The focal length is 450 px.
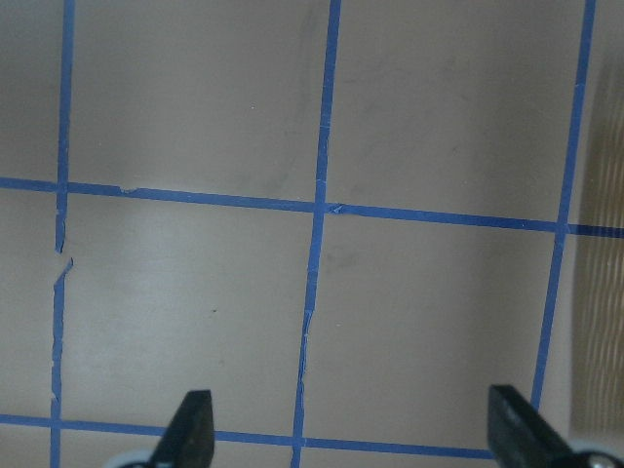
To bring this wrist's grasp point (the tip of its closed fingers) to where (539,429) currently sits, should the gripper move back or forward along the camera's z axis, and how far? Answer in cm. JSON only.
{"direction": "back", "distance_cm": 4.4}

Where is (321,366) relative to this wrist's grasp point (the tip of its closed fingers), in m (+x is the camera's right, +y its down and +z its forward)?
(-0.005, 0.075, 0.296)

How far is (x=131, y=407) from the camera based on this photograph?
459 mm

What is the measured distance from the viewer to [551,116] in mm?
430

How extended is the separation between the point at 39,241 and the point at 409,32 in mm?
405

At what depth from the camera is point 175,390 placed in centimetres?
45.7

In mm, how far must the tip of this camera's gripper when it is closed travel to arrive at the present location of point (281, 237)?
289

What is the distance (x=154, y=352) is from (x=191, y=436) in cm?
36.0

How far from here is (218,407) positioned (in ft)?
1.509

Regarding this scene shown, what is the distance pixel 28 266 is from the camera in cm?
44.1

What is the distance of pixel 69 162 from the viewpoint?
0.430 metres

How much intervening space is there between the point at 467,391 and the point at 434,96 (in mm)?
295

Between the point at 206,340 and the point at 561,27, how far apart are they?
0.452m

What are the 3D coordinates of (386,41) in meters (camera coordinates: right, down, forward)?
(0.067, -0.179, 0.421)

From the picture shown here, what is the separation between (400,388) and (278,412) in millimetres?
126

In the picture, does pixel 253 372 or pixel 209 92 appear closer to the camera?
pixel 209 92

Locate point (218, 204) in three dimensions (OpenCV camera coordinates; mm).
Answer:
(-92, -29, 436)

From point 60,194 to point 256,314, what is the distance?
220 millimetres

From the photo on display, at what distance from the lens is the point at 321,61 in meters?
0.422

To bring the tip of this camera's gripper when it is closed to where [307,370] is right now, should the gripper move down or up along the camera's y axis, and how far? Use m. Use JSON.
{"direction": "down", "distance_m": 0.079}

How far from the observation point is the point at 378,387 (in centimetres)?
45.9

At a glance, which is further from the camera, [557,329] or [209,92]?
[557,329]

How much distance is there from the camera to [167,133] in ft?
1.404

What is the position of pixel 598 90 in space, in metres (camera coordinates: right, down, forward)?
(0.269, -0.136, 0.427)
